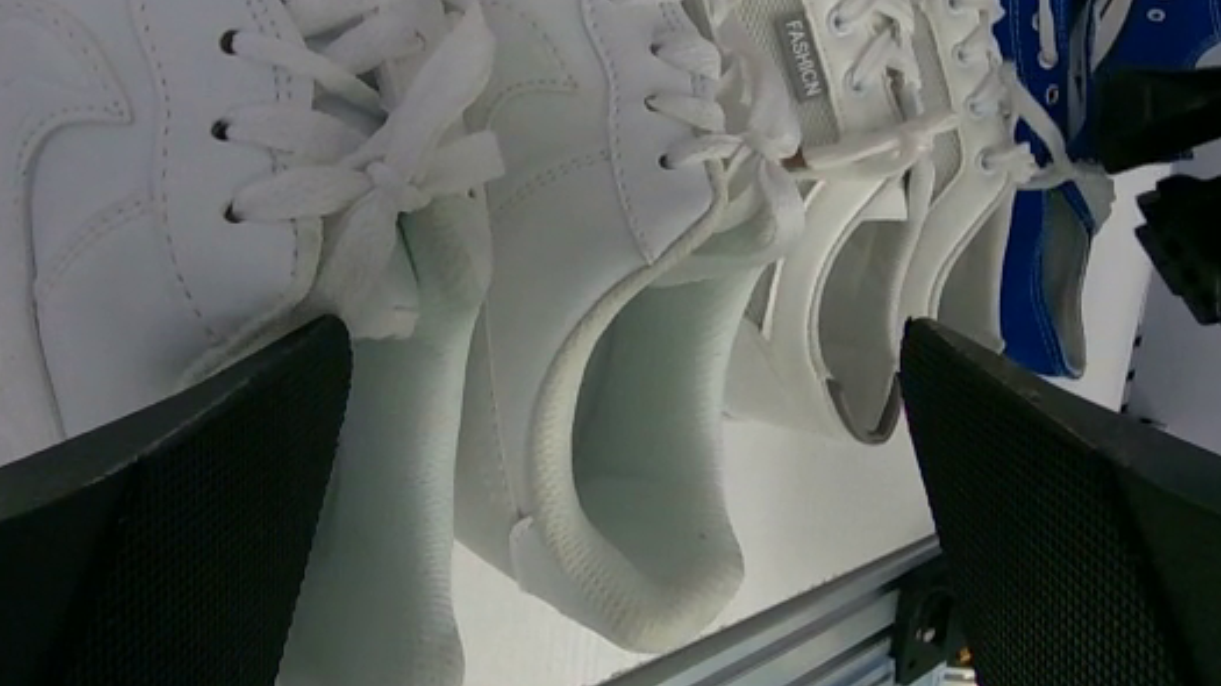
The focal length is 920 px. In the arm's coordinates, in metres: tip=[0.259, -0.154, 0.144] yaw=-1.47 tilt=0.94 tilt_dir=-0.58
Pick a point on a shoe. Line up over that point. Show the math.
Shoe: pixel (191, 52)
Going straight down, the gripper lands at: (303, 227)
Gap right in the picture ≈ -0.049 m
Gap up in the picture ≈ 0.046 m
Picture right, in the arm's axes = (cos(yaw), sin(yaw)) = (cos(-1.47), sin(-1.47)) = (0.101, -0.995)
Picture up, in the arm's axes = (-sin(yaw), cos(yaw)) = (0.995, 0.101)
Move = gap right × picture right + gap up × picture up = -0.049 × (0.101, -0.995) + 0.046 × (0.995, 0.101) = (0.041, 0.053) m
Target = tip + move = (0.259, -0.154) + (0.041, 0.053) = (0.300, -0.101) m
Length of the move = √(0.041² + 0.053²) = 0.067 m
Lined up before moving (within 0.02 m)? 0.067 ≥ 0.02, so no
